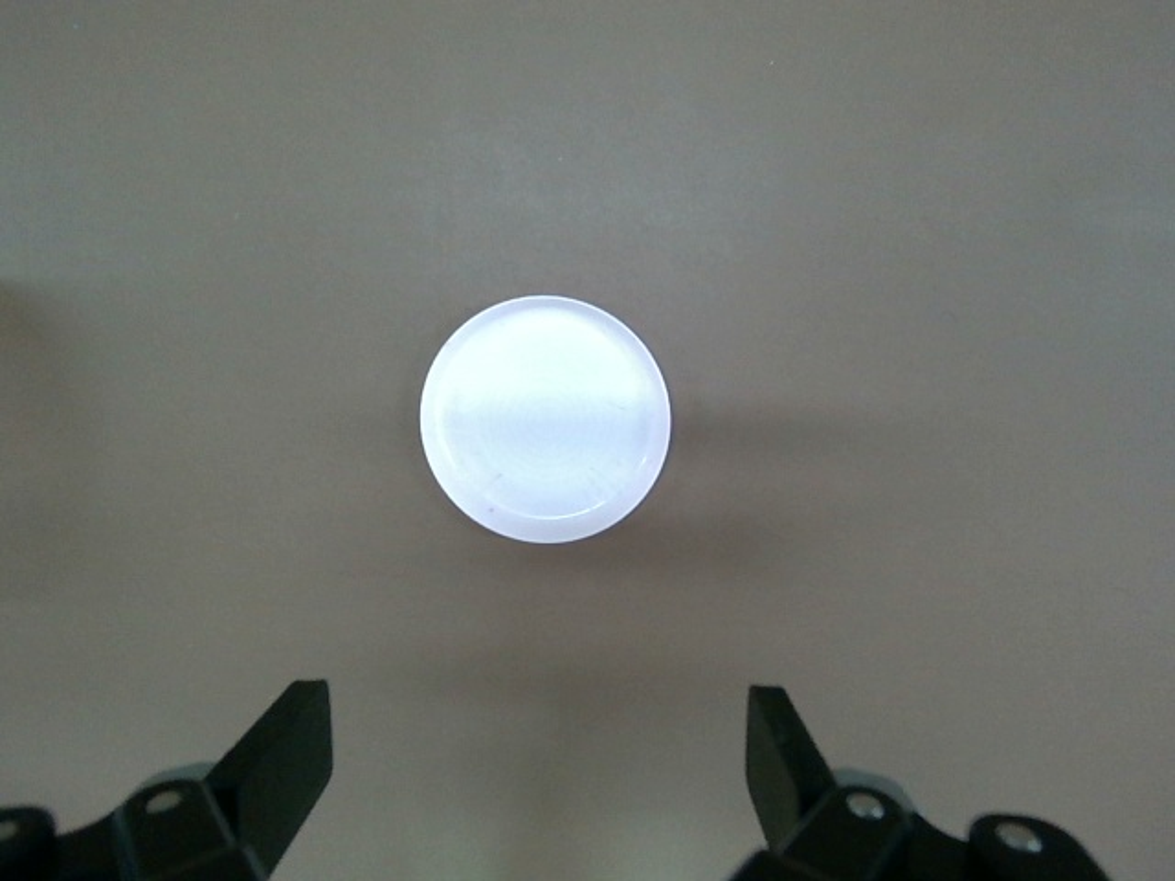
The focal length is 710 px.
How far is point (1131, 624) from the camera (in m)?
0.560
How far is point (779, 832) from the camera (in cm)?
12.3
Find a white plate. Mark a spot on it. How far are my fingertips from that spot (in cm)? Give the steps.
Where the fingertips would meet: at (545, 702), depth ≈ 16.4 cm
White plate: at (544, 402), depth ≈ 53.8 cm
Forward = object depth - fingertip depth = 53.8 - 16.4 = 37.4 cm
Right of the fingertips ≈ -2.5 cm
Down from the fingertips ≈ -9.0 cm
Total distance = sqrt(forward^2 + right^2 + down^2) = sqrt(37.4^2 + (-2.5)^2 + (-9.0)^2) = 38.5 cm
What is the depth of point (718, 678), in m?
0.577
